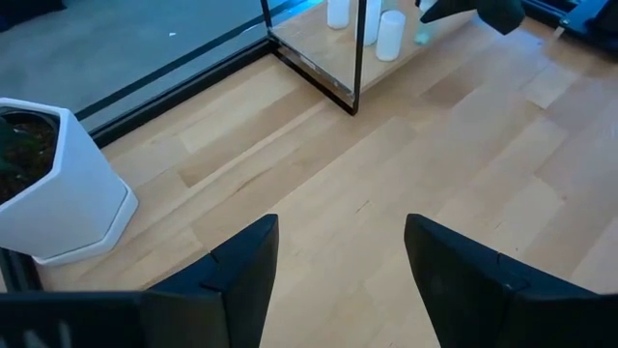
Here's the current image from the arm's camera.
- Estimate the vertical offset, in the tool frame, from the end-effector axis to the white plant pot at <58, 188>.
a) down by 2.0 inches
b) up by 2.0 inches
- a) down by 2.0 inches
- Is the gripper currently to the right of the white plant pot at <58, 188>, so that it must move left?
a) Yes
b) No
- a) Yes
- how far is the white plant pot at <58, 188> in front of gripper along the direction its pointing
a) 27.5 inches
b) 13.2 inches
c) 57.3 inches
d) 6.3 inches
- d) 6.3 inches
